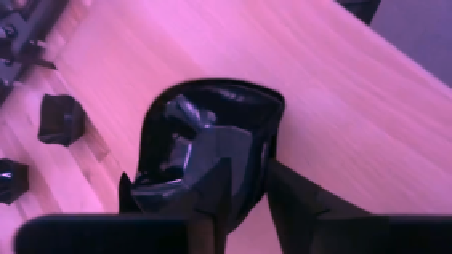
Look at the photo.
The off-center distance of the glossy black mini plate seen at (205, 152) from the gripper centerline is 22mm to the left.
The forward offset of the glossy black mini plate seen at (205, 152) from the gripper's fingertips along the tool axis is 10mm.
